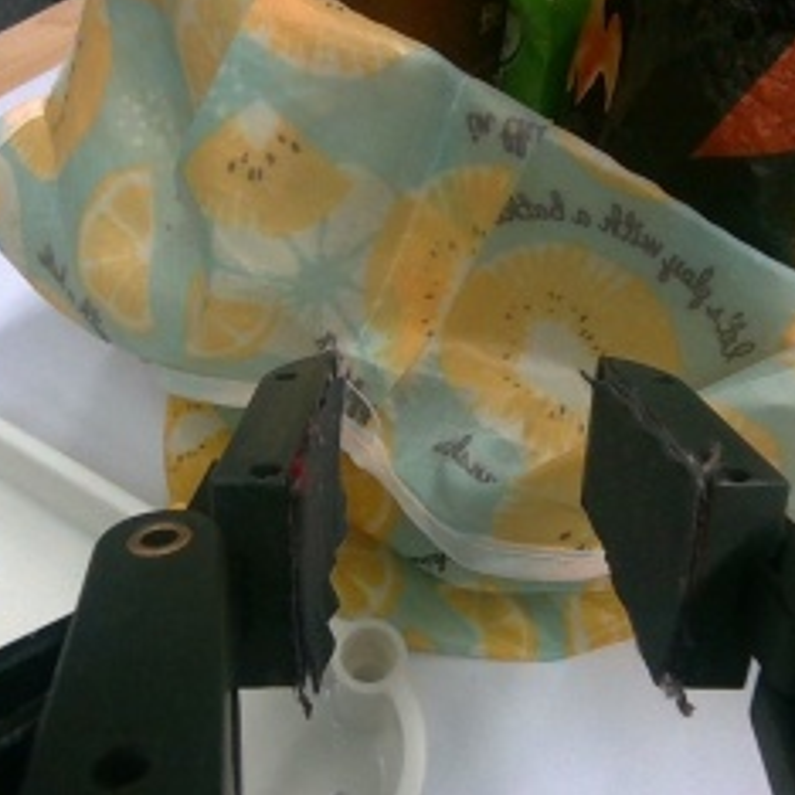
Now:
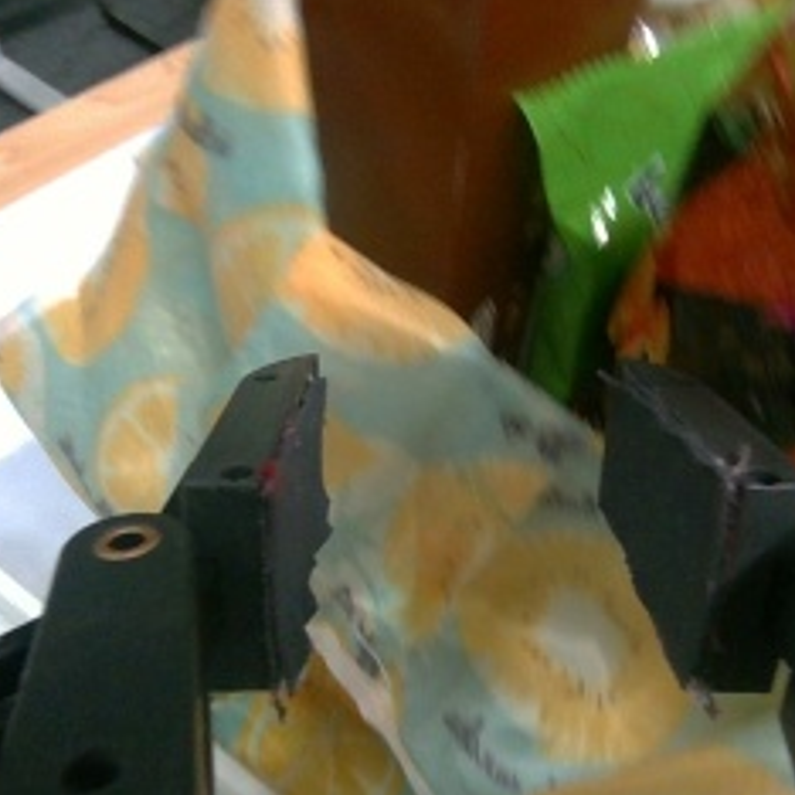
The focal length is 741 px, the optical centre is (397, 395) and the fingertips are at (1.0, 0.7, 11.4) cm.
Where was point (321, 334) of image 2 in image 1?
[287, 56]
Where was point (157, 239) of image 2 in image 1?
[119, 26]
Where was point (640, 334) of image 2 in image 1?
[597, 65]
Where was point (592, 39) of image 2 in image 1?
out of view
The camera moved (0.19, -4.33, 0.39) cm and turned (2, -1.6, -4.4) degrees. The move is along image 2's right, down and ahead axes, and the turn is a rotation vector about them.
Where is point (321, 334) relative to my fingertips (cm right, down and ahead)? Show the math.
Same point in image 1: (287, 56)
Lens distortion: small
Without the rotation = (287, 56) rotated by (-2, 1.6, 4.4) degrees = (334, 81)
Shift in y = 81 - 334 = -253 px
Pixels from centre = 81 - 395 = -314 px
Depth = (focal length · move down - pixels from centre · move ahead) / shift = (741 · (-4.33) - (-314) · 0.39) / (-253) = (-3208.53 - (-122.46)) / (-253) = -3086.07 / (-253) = 12.2 cm
Right of the camera = (x - centre x) · depth / focal length = (321 - 397) · 12.2 / 741 = -1.3 cm
Down from the camera = (y - centre y) · depth / focal length = (334 - 395) · 12.2 / 741 = -1.0 cm
Offset = (right, down, depth) - fingertips = (-1.3, -1.0, 12.2) - (1.0, 0.7, 11.4) = (-2.3, -1.7, 0.8) cm
If I closed now, would that point be between the fingertips? maybe
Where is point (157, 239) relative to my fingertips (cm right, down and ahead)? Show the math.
Same point in image 1: (119, 26)
Lens distortion: small
Without the rotation = (119, 26) rotated by (-2, 1.6, 4.4) degrees = (174, 42)
Shift in y = 42 - 239 = -197 px
Pixels from centre = 42 - 395 = -353 px
Depth = (focal length · move down - pixels from centre · move ahead) / shift = (741 · (-4.33) - (-353) · 0.39) / (-197) = (-3208.53 - (-137.67)) / (-197) = -3070.86 / (-197) = 15.6 cm
Right of the camera = (x - centre x) · depth / focal length = (157 - 397) · 15.6 / 741 = -5.1 cm
Down from the camera = (y - centre y) · depth / focal length = (239 - 395) · 15.6 / 741 = -3.3 cm
Offset = (right, down, depth) - fingertips = (-5.1, -3.3, 15.6) - (1.0, 0.7, 11.4) = (-6.1, -4.0, 4.2) cm
If I closed now, would that point be between the fingertips? no
